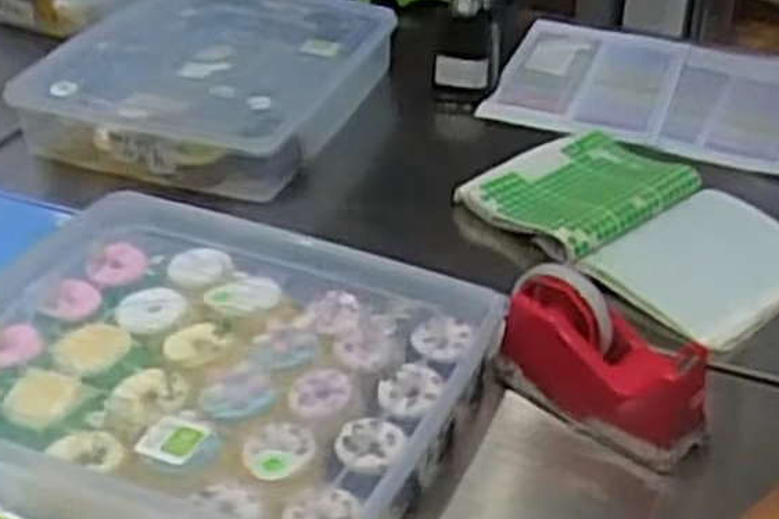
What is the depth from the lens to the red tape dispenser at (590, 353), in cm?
78.5
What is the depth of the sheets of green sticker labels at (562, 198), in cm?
105.7
